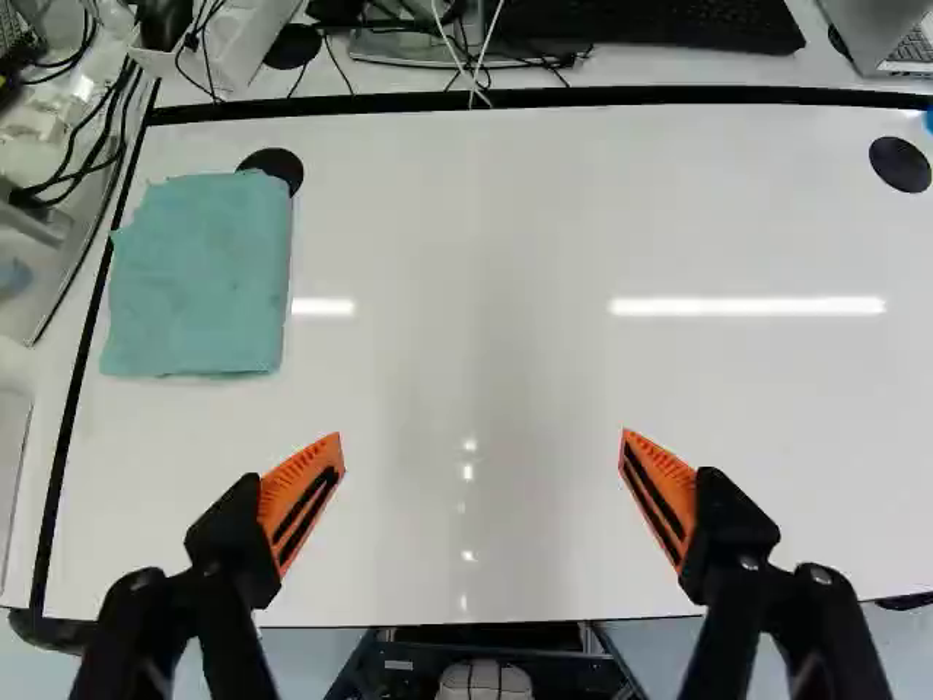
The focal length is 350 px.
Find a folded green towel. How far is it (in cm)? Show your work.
Location: (200, 277)
Endpoints: (112, 269), (287, 278)
Apparent span = sqrt((287 - 112)^2 + (278 - 269)^2) = 175 px
Actual span ≈ 20.7 cm
Distance from the camera = focal length * actual span / apparent span = 350 * 20.7 / 175 = 41.4 cm
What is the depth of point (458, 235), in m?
0.412
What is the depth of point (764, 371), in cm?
37.0
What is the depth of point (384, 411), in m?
0.364
